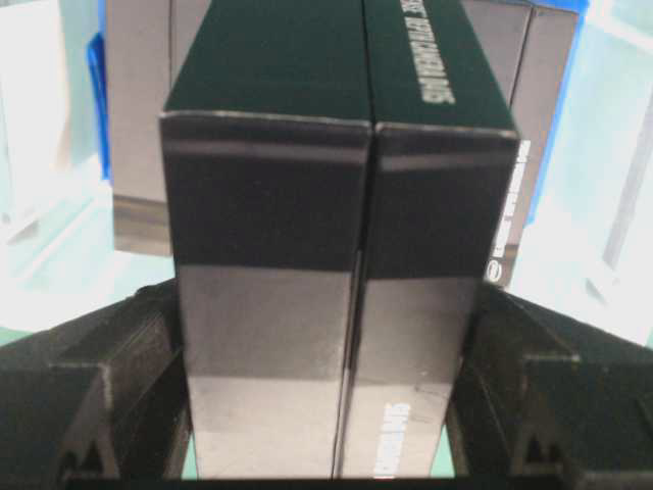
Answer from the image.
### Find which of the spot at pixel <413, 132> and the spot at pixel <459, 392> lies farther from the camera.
The spot at pixel <459, 392>.

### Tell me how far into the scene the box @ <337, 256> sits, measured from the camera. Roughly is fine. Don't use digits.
Eleven centimetres.

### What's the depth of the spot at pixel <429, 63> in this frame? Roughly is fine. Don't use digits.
Eleven centimetres.

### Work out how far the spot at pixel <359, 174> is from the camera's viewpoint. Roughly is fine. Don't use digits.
Ten centimetres.

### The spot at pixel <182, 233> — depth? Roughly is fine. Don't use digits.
Eleven centimetres.

